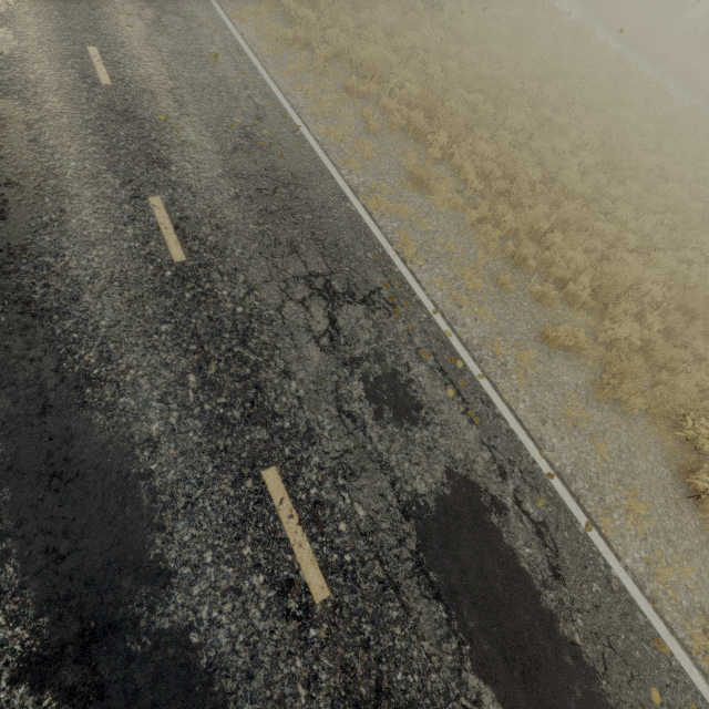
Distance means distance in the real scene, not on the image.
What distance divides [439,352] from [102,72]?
895cm

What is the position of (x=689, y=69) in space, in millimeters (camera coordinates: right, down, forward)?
(19231, -16370, 20344)

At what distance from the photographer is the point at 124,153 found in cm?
635

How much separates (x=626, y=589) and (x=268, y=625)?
4588mm

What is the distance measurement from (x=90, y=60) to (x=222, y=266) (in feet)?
20.4

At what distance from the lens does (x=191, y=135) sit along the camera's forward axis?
7.03m

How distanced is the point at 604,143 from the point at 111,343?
15370mm

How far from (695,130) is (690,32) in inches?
623

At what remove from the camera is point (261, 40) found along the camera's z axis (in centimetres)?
1027

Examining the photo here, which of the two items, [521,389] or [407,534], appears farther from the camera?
[521,389]

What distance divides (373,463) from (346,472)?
39 cm

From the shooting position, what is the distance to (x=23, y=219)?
5246 mm

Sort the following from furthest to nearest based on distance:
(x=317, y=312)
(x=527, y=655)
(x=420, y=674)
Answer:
(x=317, y=312)
(x=527, y=655)
(x=420, y=674)

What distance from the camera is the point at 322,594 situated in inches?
149

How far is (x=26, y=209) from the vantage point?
17.5 feet

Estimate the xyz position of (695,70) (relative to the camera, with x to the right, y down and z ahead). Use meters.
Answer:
(19.29, -16.09, 20.08)

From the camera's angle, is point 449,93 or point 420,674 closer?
point 420,674

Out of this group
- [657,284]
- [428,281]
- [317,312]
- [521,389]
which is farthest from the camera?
[657,284]

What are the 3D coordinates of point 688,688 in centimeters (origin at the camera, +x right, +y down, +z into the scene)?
(400, 400, 424)

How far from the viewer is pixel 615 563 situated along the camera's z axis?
4812mm

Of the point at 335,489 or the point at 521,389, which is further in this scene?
the point at 521,389

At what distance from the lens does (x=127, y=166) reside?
6.21 metres

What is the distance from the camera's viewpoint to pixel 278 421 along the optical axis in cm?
459
